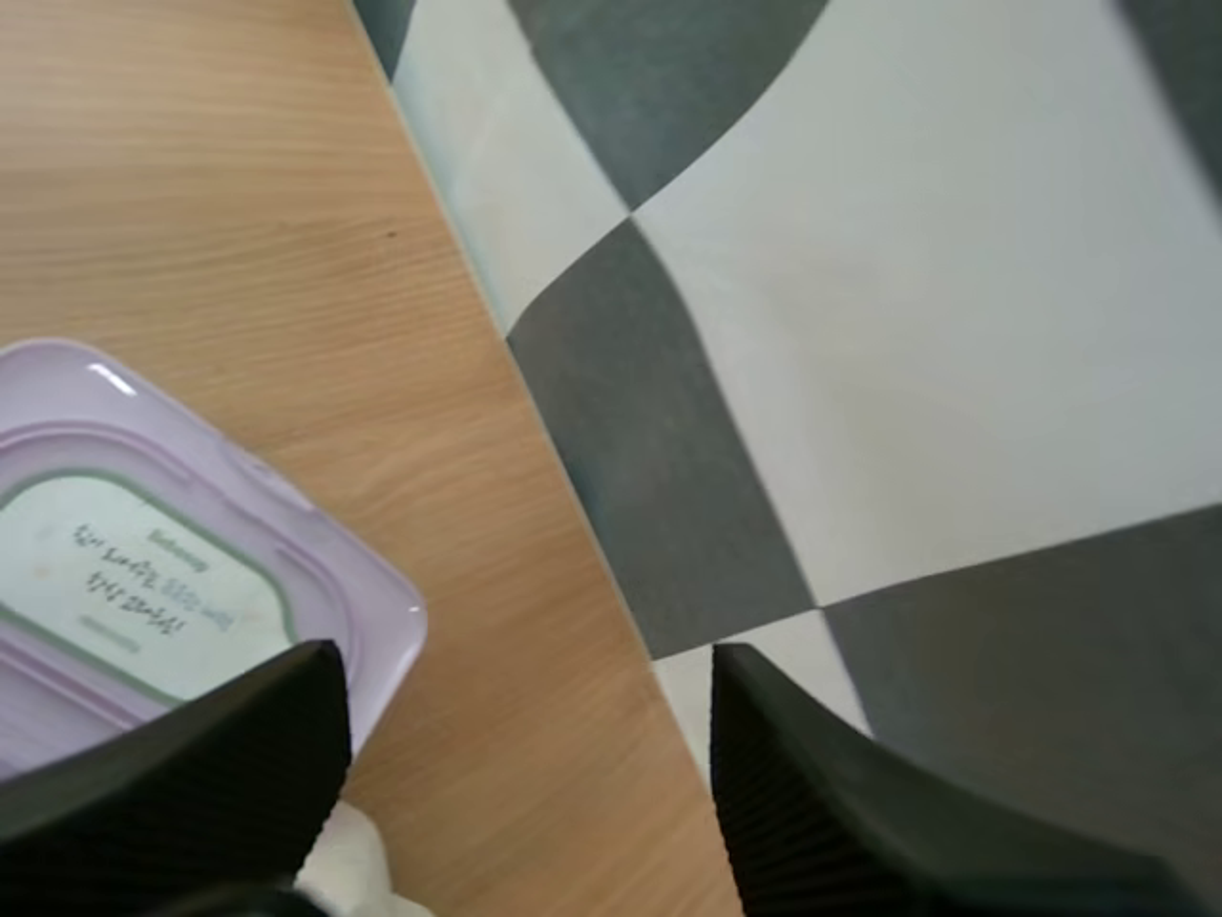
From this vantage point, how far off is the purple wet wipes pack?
It's roughly 15.9 centimetres from the lens.

